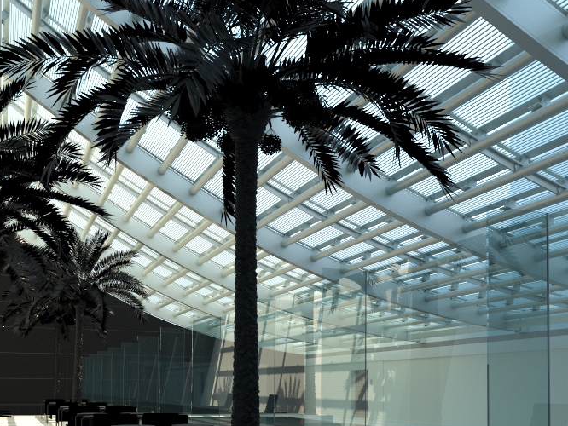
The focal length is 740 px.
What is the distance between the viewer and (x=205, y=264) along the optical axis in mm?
26262

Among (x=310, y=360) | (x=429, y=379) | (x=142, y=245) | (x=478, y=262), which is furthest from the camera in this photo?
(x=142, y=245)

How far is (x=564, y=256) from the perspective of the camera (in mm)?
5126

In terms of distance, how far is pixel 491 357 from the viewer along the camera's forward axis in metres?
4.95

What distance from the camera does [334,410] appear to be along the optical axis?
24.5 feet

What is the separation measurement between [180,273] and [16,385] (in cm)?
1228

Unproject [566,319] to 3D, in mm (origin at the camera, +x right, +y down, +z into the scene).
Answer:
(1931, 721, 5006)

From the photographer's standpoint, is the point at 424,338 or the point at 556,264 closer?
the point at 556,264

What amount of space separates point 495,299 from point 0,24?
15.9m

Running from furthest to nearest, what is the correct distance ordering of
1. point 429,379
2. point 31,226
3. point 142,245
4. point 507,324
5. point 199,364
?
point 142,245
point 31,226
point 199,364
point 429,379
point 507,324

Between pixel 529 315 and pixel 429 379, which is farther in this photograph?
pixel 429 379

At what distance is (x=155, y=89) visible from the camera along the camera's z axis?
865cm

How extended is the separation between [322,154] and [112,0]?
3.46 meters

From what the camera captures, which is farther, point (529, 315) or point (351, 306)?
point (351, 306)

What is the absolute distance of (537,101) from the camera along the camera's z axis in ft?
37.4

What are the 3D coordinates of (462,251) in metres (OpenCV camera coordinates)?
(1.50, 0.32, 6.29)

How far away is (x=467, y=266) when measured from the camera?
619 centimetres

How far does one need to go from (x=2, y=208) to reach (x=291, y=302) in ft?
18.6

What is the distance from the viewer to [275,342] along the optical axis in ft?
34.1

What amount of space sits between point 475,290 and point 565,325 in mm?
1102

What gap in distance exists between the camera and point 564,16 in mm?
9614

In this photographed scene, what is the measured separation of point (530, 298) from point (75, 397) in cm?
2235

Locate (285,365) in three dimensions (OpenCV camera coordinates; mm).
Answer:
(15, 2048, 9924)
